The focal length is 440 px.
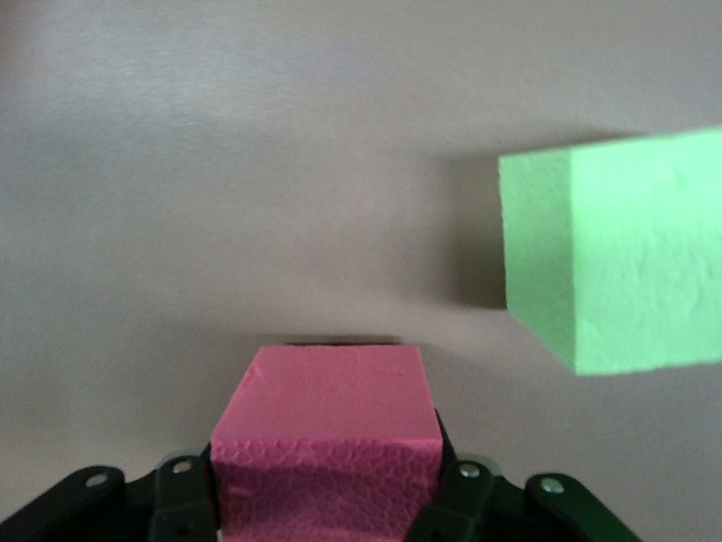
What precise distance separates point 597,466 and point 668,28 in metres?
0.17

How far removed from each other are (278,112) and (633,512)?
0.743ft

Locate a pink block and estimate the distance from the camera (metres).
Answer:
[327, 440], 0.109 metres

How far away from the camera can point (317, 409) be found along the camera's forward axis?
122 mm

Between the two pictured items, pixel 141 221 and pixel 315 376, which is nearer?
pixel 315 376

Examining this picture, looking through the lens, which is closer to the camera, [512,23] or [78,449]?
[512,23]

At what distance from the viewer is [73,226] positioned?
0.17 meters

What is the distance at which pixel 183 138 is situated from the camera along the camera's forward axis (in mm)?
162

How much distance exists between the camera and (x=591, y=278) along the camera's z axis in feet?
0.36

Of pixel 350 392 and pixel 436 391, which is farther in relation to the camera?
pixel 436 391

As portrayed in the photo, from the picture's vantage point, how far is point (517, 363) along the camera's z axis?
7.05 inches

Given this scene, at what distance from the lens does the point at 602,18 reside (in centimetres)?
15.0

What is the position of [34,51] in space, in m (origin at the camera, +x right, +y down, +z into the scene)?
(-0.119, -0.081, 0.157)

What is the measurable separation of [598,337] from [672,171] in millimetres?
44

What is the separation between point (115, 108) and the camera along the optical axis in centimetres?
16.1

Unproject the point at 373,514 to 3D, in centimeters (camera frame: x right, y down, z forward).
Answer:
(0.2, 6.2, 11.4)

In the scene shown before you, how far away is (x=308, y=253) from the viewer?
0.561ft

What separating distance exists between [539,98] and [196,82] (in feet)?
0.41
